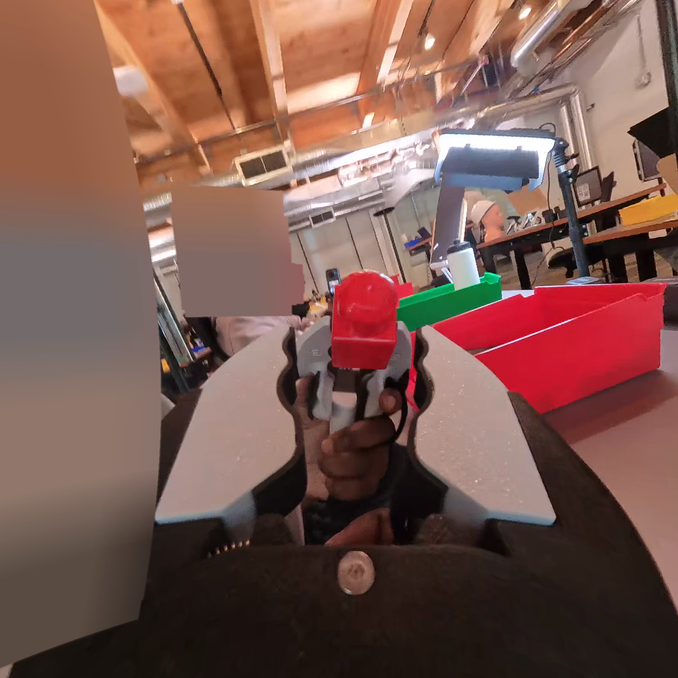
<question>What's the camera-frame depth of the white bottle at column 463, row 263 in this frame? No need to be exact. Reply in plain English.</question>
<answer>It's 90 cm away.</answer>
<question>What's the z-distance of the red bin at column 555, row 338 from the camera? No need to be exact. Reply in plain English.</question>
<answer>34 cm or so.</answer>
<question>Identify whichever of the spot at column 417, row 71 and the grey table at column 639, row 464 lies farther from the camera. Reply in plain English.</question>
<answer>The spot at column 417, row 71 is deeper.</answer>
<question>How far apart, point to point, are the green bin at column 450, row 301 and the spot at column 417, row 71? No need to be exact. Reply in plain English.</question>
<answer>About 537 cm.</answer>
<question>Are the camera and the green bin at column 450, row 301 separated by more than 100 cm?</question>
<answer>no</answer>
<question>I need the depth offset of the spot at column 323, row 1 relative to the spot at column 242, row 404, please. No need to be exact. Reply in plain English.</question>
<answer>by 312 cm</answer>
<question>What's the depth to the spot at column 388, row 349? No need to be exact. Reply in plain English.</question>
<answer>The spot at column 388, row 349 sits about 16 cm away.</answer>
